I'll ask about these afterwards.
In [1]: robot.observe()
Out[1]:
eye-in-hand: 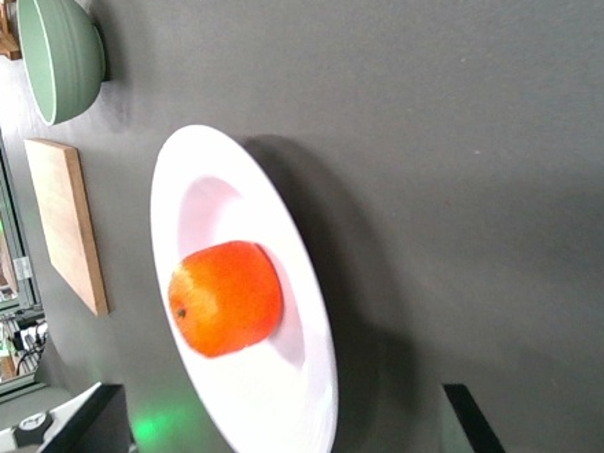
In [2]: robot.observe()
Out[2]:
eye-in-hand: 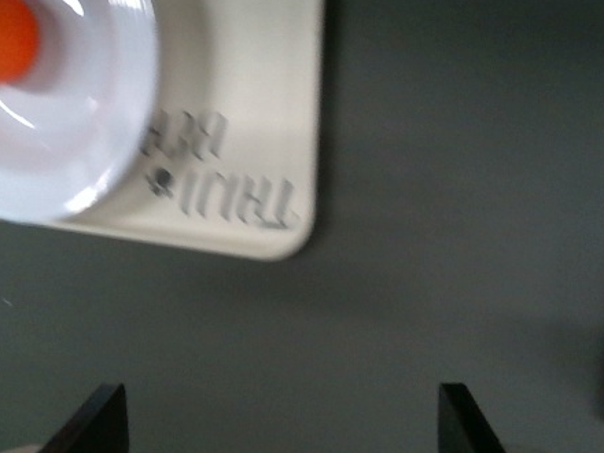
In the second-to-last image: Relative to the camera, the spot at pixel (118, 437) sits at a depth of 14.8cm.
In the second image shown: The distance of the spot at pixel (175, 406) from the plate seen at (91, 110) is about 22.0cm.
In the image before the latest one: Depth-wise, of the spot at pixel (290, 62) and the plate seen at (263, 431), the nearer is the spot at pixel (290, 62).
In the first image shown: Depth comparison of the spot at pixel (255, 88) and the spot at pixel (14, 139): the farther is the spot at pixel (14, 139).
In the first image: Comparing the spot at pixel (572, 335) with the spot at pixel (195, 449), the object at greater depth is the spot at pixel (195, 449).
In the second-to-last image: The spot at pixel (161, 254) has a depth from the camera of 40.0cm.
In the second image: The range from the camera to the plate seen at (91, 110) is 35.6cm.
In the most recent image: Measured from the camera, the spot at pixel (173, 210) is 35.2cm away.
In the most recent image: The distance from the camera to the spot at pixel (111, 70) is 34.3cm.
